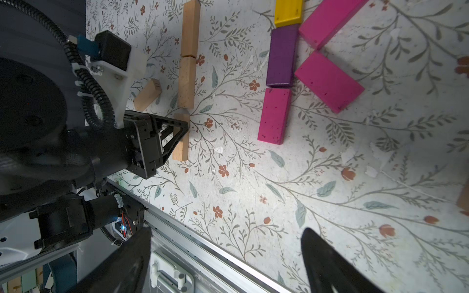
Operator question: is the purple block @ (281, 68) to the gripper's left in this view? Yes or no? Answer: no
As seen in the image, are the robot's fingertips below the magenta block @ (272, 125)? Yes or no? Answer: Yes.
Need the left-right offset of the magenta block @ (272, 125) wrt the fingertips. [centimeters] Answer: It's 5.3 cm to the right.
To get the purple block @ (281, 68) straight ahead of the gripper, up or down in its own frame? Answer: It's up.
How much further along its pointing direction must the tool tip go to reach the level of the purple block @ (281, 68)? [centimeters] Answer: 14.2 cm from the fingertips.
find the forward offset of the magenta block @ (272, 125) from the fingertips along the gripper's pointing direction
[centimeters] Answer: The magenta block @ (272, 125) is 12.2 cm ahead.
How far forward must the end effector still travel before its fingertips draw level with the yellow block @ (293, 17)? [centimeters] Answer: Roughly 15.5 cm.
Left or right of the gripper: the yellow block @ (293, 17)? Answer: For the yellow block @ (293, 17), it's right.
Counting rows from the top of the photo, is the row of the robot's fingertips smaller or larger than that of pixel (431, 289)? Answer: The row number is smaller for the robot's fingertips.
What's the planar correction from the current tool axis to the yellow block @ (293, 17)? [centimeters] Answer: Move the gripper 7.1 cm to the right and 12.2 cm up.
